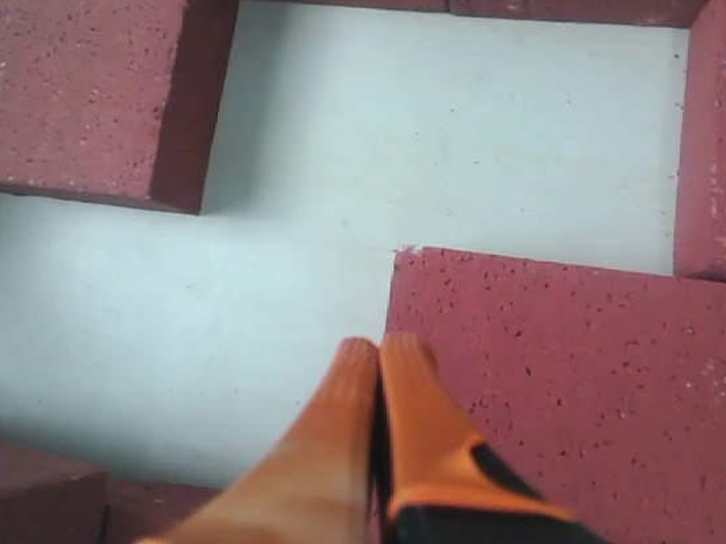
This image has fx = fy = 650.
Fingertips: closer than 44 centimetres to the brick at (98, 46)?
Yes
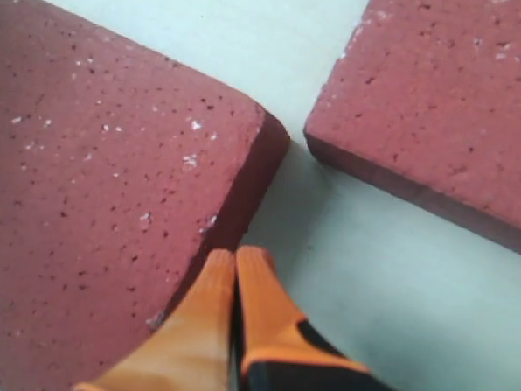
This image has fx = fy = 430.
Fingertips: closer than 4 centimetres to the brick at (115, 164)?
No
